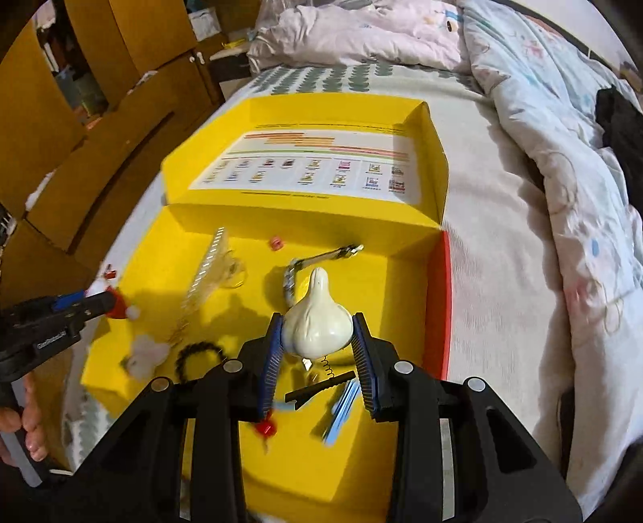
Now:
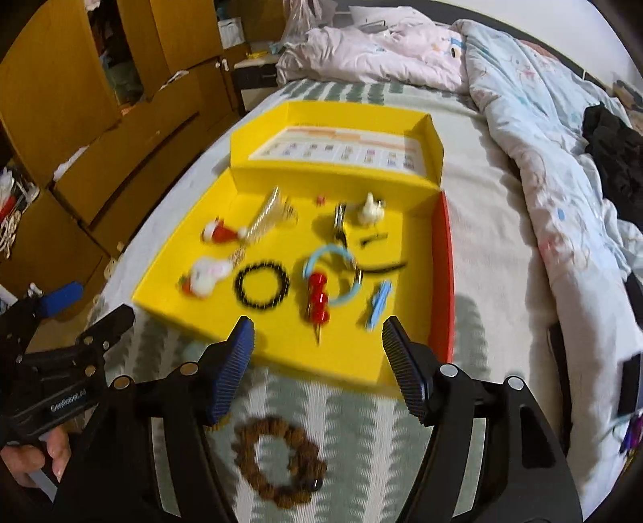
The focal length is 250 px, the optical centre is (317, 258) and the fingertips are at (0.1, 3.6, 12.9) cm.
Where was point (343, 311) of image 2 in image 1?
[295, 418]
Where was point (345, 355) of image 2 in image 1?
[296, 469]
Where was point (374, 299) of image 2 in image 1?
[335, 406]
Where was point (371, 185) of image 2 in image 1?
[343, 221]
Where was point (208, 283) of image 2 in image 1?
[145, 369]
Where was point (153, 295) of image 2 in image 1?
[101, 374]
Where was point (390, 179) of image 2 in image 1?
[369, 217]
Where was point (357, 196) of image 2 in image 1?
[325, 236]
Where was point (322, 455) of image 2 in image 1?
out of view
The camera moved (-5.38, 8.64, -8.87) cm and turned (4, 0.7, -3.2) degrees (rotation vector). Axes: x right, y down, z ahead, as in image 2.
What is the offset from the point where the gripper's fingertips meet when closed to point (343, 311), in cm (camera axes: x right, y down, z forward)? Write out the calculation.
Match in image 1: (295, 418)
Lens distortion: too large to triangulate
Estimated depth ≈ 25.9 cm
Right of the camera = (x - centre x) × depth / focal length = (343 - 317) × 25.9 / 250 = 2.7 cm
Down from the camera = (y - centre y) × depth / focal length = (311 - 258) × 25.9 / 250 = 5.5 cm
From the fingertips = (right, down, depth) - fingertips = (2.7, 5.5, 25.9) - (0.1, 3.6, 12.9) = (2.6, 1.9, 13.0) cm
Between the fingers? no
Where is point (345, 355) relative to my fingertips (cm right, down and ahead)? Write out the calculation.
Match in image 1: (296, 469)
Lens distortion: too large to triangulate
Estimated depth ≈ 23.0 cm
Right of the camera ≈ 2.7 cm
Down from the camera ≈ 9.5 cm
From the fingertips = (right, down, depth) - fingertips = (2.7, 9.5, 23.0) - (0.1, 3.6, 12.9) = (2.6, 5.9, 10.1) cm
Between the fingers? no
